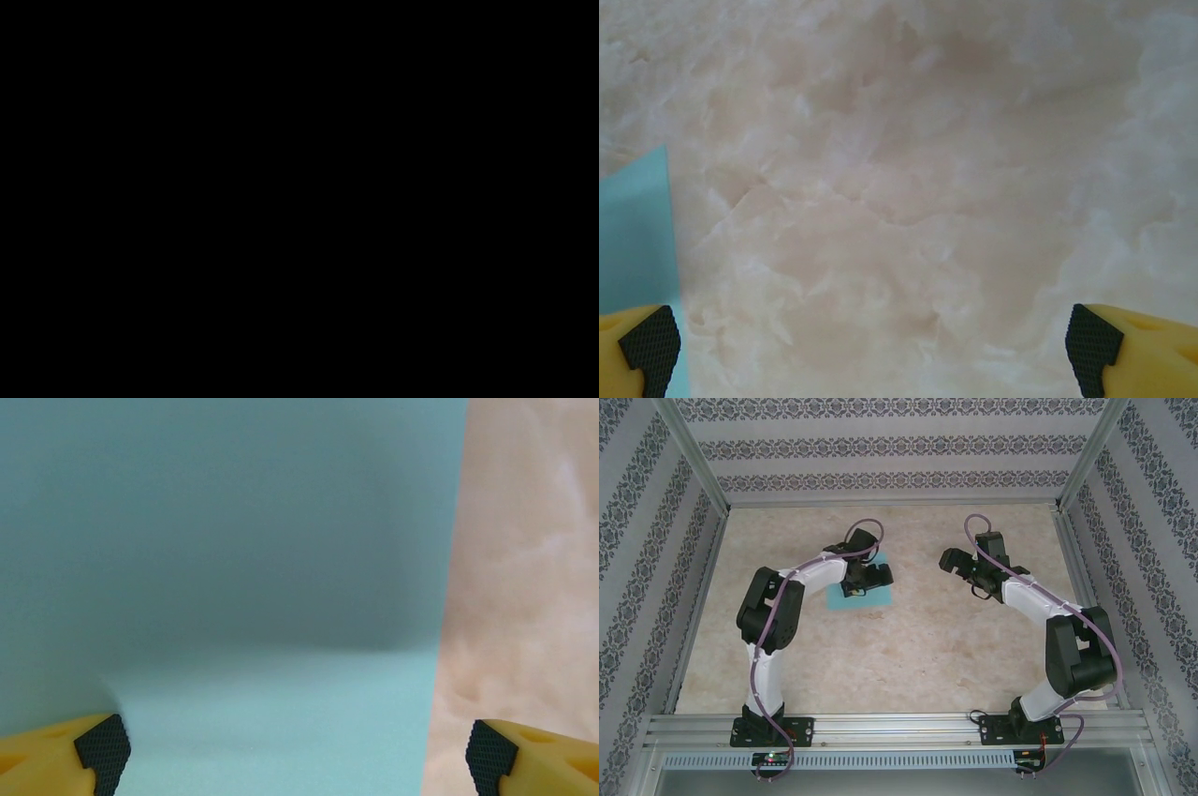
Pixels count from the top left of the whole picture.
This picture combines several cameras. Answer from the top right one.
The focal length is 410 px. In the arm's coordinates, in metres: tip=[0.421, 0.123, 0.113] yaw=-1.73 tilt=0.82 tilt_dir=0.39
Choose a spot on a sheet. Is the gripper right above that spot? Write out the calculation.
Sheet: at (601, 249)
Where the gripper would land: (985, 293)
Offset right in the picture ≈ -0.296 m
Offset up in the picture ≈ 0.025 m
Picture right, in the arm's axes = (cos(yaw), sin(yaw)) = (cos(-1.73), sin(-1.73)) = (-0.159, -0.987)
Picture up, in the arm's axes = (-sin(yaw), cos(yaw)) = (0.987, -0.159)
Move = offset right × picture right + offset up × picture up = -0.296 × (-0.159, -0.987) + 0.025 × (0.987, -0.159) = (0.072, 0.288) m
Goal = tip + move = (0.421, 0.123) + (0.072, 0.288) = (0.493, 0.411) m
Distance to move = √(0.072² + 0.288²) = 0.297 m
Lined up (within 0.02 m)? 0.297 ≥ 0.02, so no
